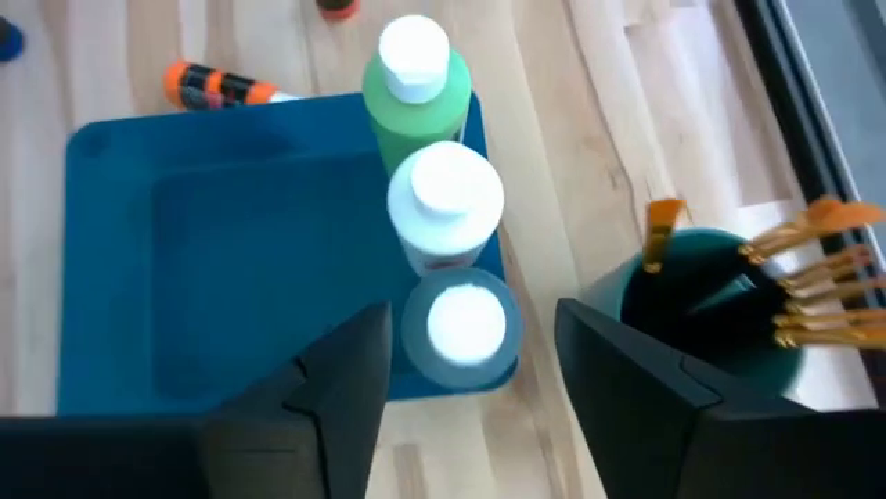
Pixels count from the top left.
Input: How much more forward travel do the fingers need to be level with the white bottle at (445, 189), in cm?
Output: The white bottle at (445, 189): 6.6cm.
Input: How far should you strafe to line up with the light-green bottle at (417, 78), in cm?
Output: Estimate: 2.0cm left.
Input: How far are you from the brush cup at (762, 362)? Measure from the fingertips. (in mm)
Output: 173mm.
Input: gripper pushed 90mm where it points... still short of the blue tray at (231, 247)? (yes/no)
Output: Yes.
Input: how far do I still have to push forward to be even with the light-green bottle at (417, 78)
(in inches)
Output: Roughly 3.6in ahead of the tips.
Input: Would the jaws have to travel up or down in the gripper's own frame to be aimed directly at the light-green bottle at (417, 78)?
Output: It's up.
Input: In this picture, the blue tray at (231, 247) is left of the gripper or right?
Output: Left, judging by the image.
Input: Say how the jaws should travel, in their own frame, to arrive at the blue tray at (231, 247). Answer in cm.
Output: Move the gripper 16.3cm left, 6.0cm down and 20.9cm forward.
